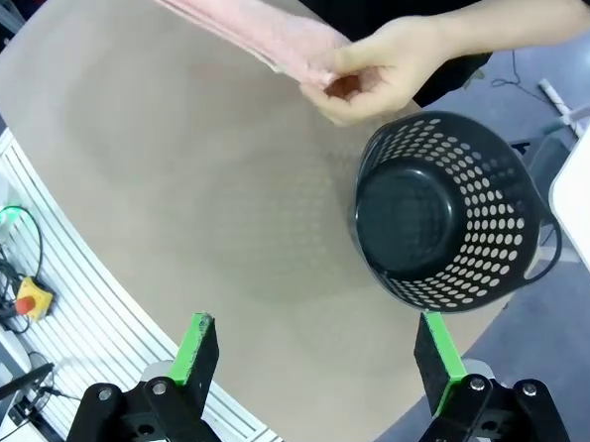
Measured from the camera, the closer of the point at column 438, row 216 and the point at column 79, row 341 is the point at column 438, row 216.
The z-distance from the camera to the point at column 283, row 157 is 59 centimeters.
From the point at column 145, row 290 to the point at column 79, row 341 it is 33 centimeters.
